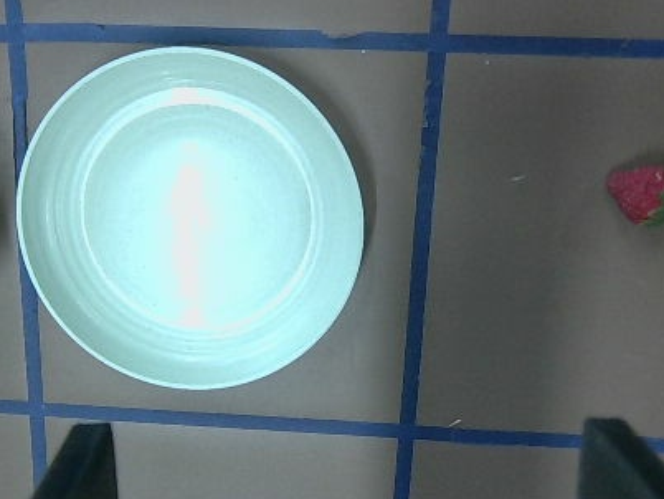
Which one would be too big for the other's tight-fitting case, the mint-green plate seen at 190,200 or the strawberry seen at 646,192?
the mint-green plate
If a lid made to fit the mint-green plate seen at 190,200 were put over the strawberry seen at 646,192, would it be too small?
no
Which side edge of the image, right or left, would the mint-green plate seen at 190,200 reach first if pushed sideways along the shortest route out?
left
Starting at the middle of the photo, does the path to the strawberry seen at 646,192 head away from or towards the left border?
away from
